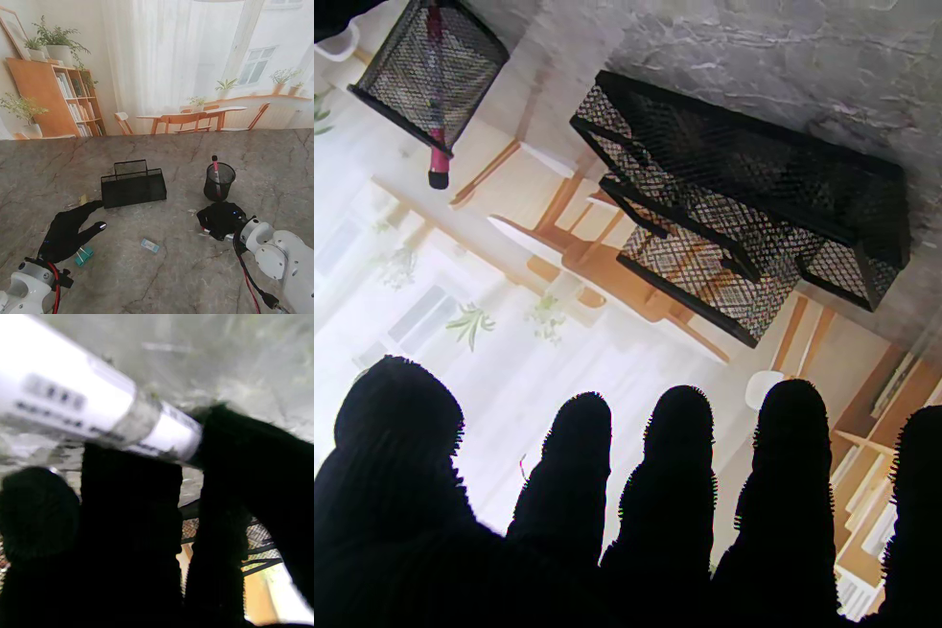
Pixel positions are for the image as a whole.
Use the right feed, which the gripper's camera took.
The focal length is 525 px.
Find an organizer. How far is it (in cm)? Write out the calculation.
Pixel: (747, 224)
Edges: (599, 182), (895, 277)
Span in the image = sqrt((895 - 599)**2 + (277 - 182)**2) = 311 px
Physical span ~ 18.6 cm
Distance = focal length * physical span / span in the image = 525 * 18.6 / 311 = 31.4 cm
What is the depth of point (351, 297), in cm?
75.8
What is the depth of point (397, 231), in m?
0.784
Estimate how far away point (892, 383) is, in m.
0.535
